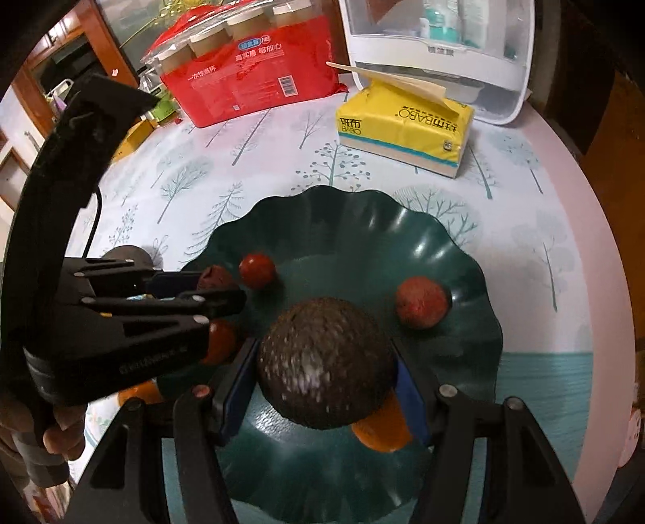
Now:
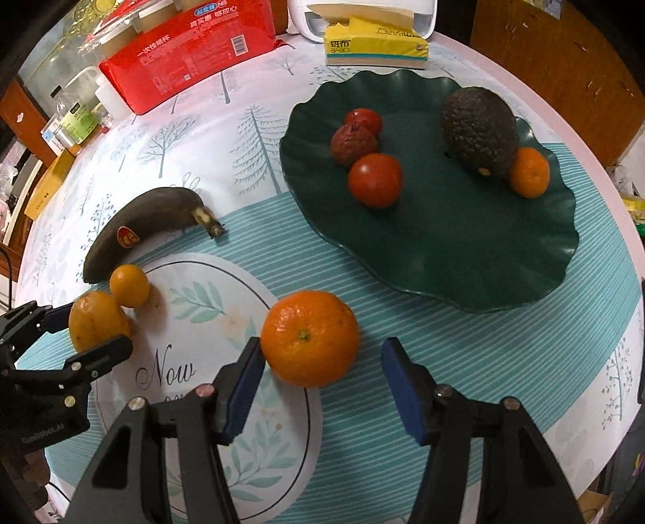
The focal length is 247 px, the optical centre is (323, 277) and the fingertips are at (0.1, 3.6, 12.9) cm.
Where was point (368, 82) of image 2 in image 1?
[315, 204]
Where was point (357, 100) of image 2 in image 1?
[289, 228]
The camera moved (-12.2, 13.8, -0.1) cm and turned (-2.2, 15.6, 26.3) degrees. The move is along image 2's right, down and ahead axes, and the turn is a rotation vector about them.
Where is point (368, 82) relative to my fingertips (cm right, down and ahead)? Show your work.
Match in image 1: (315, 204)
Lens distortion: too large to triangulate
Estimated depth ≈ 17.4 cm
Right of the camera ≈ 4.2 cm
Down from the camera ≈ -18.1 cm
Offset = (right, down, depth) - fingertips = (4.2, -18.1, 17.4) - (0.1, 3.6, 12.9) = (4.1, -21.7, 4.5) cm
Would closing now pinch that exact spot? no
